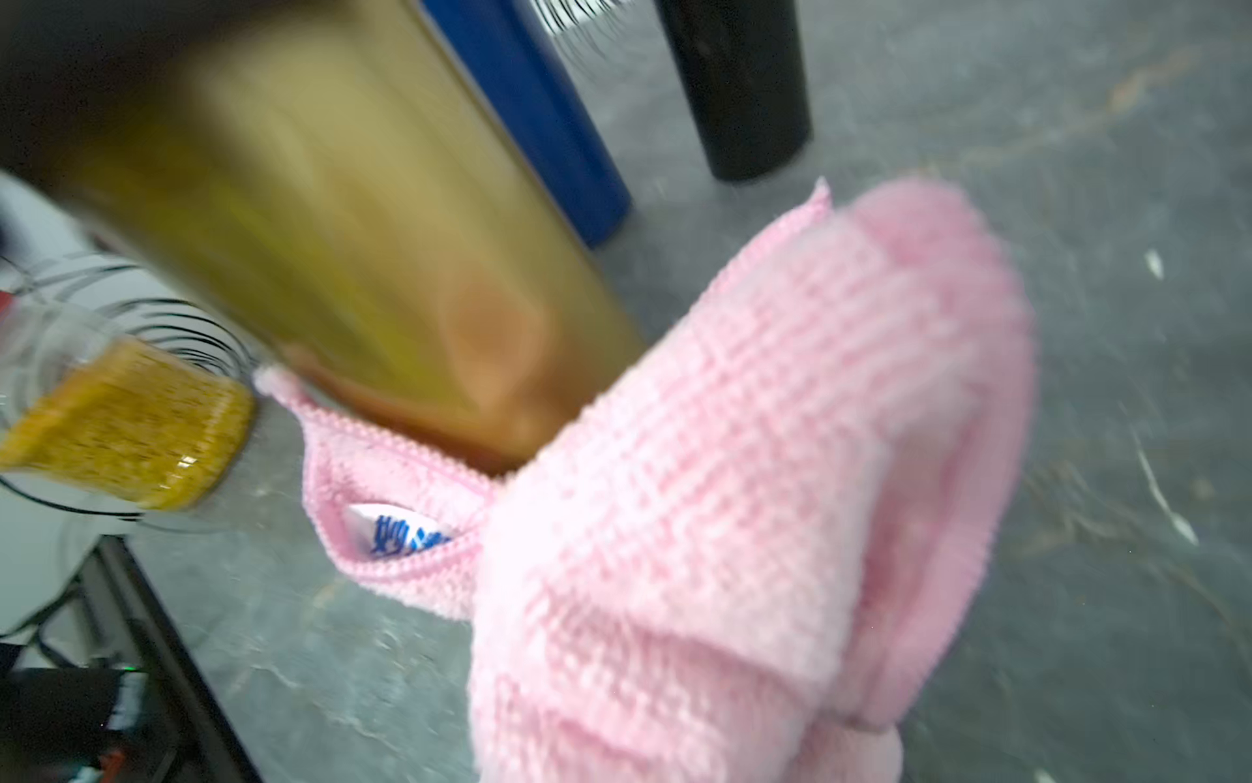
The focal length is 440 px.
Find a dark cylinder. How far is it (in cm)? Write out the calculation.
Location: (732, 39)
Edges: (685, 92), (804, 76)
Span in pixels = √((804 - 685)² + (92 - 76)²) = 120 px
Actual span ≈ 6.3 cm
Depth = focal length × actual span / span in pixels = 440 × 6.3 / 120 = 23.1 cm
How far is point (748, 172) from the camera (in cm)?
26.6
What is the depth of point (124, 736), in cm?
29.5
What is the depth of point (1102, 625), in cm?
12.4
